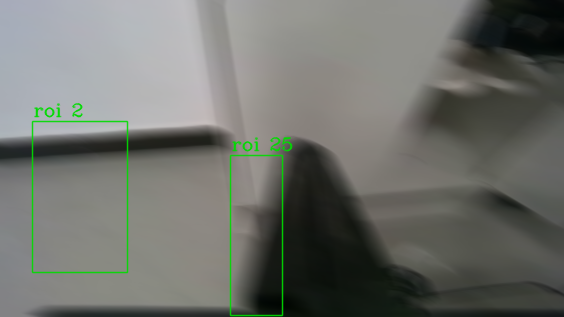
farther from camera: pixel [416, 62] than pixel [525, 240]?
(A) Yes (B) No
B
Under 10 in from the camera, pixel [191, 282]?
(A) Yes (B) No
B
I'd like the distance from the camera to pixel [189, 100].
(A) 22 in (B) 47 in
A
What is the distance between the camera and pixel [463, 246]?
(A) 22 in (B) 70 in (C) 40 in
A
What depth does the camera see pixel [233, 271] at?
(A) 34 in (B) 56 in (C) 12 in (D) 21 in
D
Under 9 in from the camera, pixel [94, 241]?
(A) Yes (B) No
B
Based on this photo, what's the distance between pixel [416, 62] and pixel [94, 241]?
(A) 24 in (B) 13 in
A
